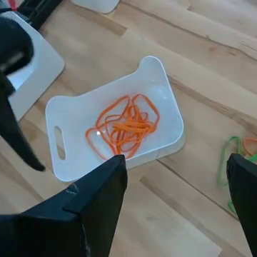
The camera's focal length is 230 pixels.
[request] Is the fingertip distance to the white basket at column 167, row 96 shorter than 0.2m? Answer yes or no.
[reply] No
